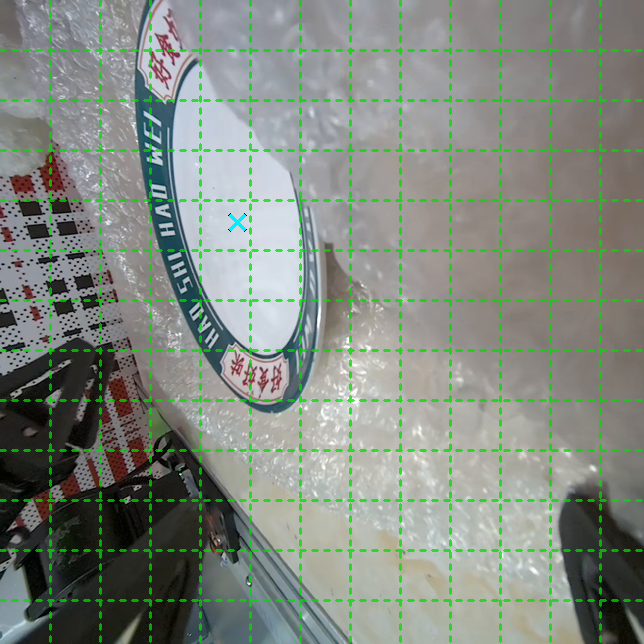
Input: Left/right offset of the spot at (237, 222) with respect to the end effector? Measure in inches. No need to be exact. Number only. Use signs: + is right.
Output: -3
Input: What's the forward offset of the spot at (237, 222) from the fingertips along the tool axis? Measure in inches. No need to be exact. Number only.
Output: 5
